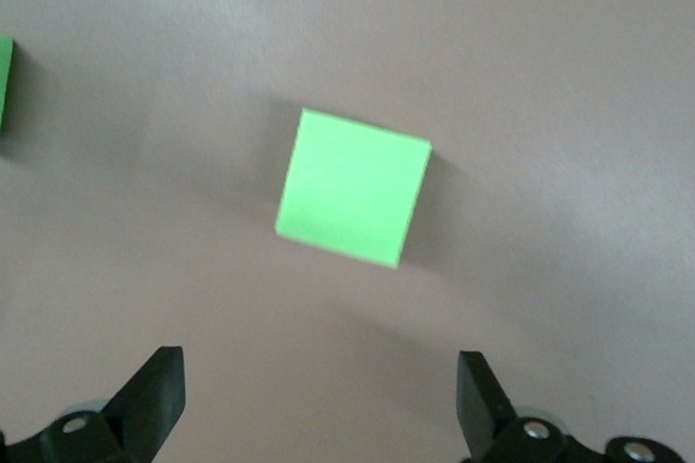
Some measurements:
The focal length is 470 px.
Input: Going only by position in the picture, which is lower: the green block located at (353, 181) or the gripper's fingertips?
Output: The gripper's fingertips.
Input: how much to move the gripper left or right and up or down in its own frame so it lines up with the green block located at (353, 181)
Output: 0.5 in right and 2.6 in up.
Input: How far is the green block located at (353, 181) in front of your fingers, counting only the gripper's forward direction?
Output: 2.3 in.
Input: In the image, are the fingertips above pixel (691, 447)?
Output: Yes.
